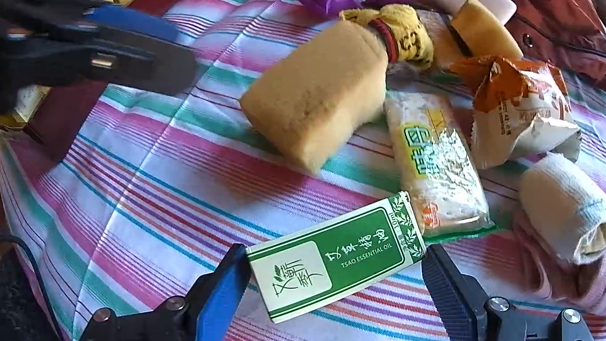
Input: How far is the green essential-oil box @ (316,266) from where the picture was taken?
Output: About 98 mm.
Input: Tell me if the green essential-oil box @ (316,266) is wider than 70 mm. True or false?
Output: False.
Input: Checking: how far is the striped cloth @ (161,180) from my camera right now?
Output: About 150 mm.
